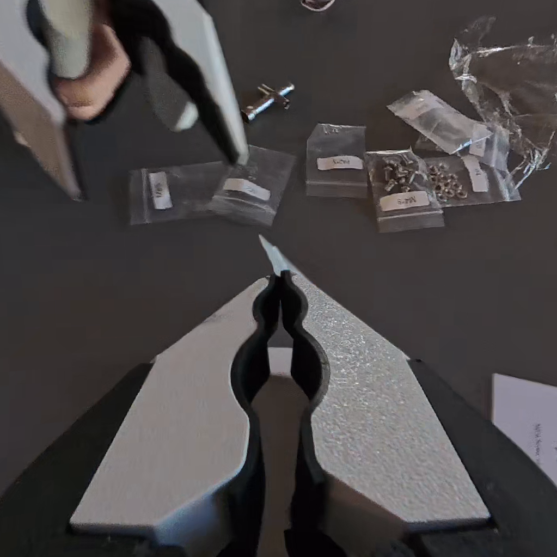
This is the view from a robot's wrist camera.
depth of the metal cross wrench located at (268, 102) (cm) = 31.9
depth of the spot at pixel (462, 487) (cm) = 6.6
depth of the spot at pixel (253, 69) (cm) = 34.3
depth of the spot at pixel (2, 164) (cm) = 30.0
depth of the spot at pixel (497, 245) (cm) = 27.4
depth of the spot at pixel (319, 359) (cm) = 9.5
